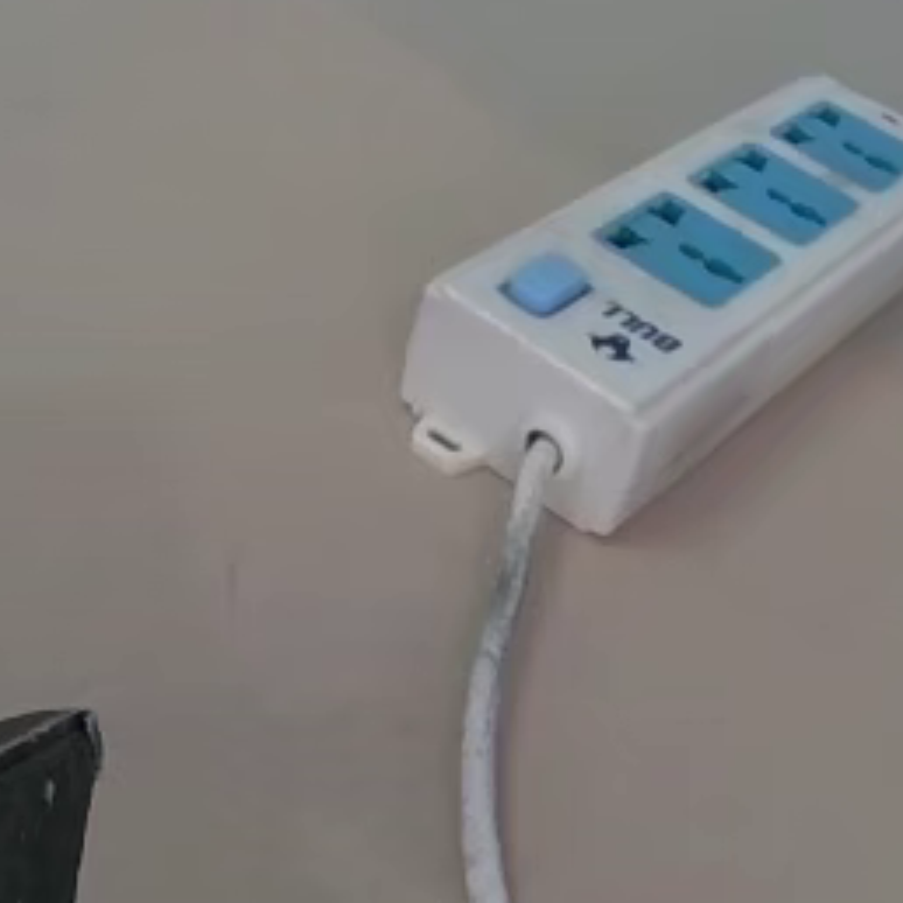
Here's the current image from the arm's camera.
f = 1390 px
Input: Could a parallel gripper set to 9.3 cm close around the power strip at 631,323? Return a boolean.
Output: True
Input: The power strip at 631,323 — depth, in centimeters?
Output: About 27.5 cm
